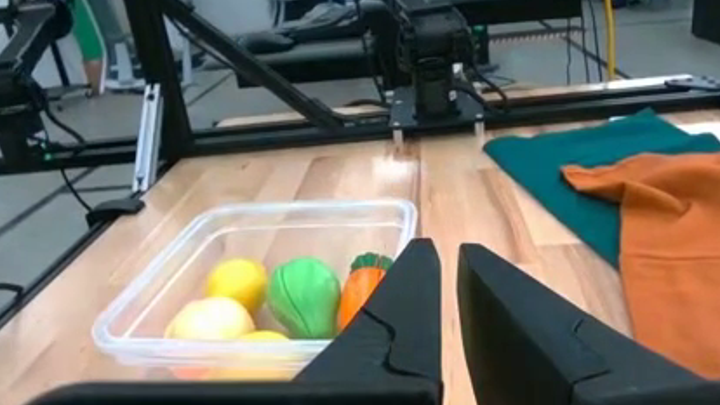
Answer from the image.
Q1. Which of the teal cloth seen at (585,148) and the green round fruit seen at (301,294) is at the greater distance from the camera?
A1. the teal cloth

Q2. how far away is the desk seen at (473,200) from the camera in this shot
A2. 556 mm

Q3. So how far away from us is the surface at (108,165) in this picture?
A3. 828 mm

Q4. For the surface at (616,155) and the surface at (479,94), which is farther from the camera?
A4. the surface at (479,94)

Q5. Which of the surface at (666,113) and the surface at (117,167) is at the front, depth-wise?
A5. the surface at (666,113)

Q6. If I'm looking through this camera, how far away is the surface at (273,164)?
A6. 725 mm

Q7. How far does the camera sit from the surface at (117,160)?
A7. 809 mm

